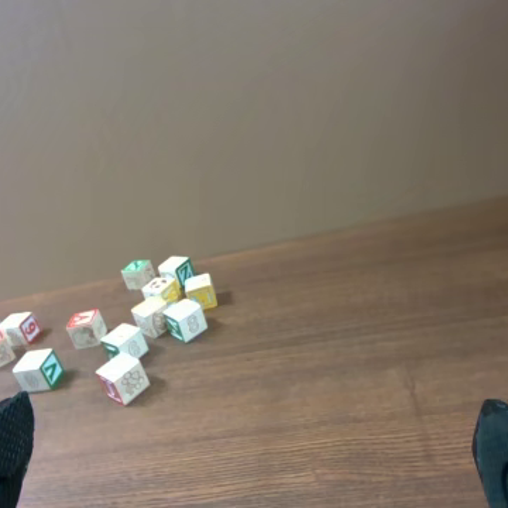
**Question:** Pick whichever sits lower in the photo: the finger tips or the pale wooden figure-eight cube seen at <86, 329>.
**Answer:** the finger tips

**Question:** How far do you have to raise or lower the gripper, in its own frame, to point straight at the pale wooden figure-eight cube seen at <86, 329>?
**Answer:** down by 21.0 centimeters

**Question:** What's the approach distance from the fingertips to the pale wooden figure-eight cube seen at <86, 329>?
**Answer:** 34.3 centimeters

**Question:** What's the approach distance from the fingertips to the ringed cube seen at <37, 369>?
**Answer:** 27.8 centimeters

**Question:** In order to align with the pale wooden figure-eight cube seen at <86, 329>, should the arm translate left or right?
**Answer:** left

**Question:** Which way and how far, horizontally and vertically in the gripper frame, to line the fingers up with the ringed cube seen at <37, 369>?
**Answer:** left by 20.9 centimeters; down by 21.2 centimeters

